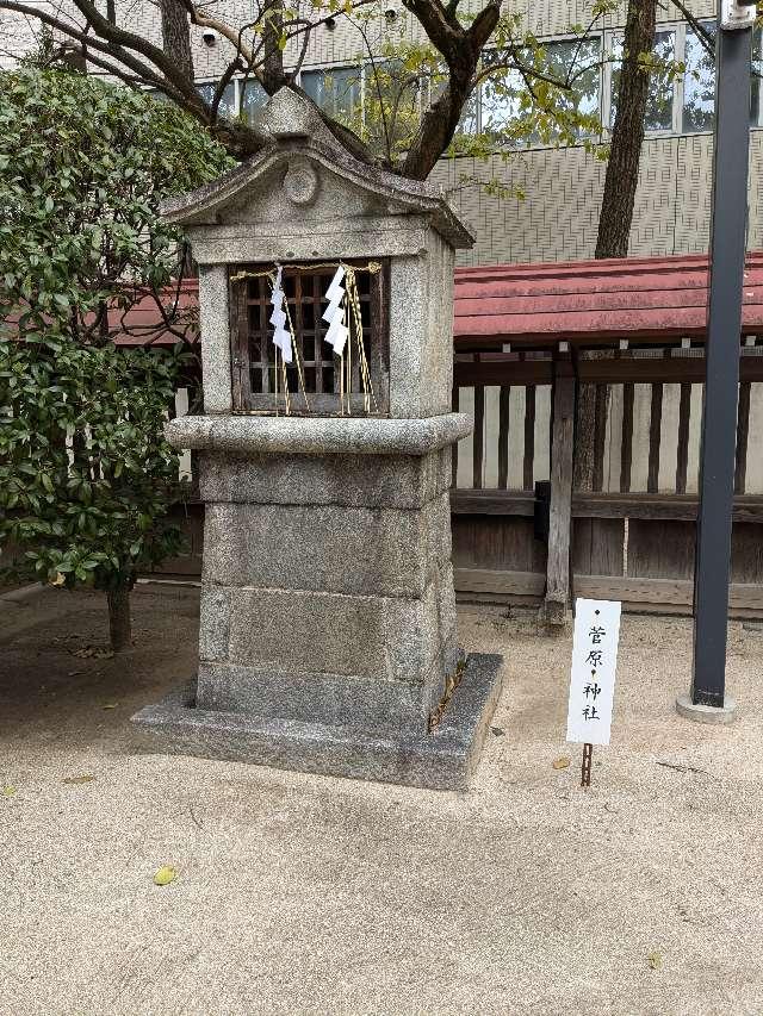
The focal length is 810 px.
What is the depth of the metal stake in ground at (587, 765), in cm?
423.4
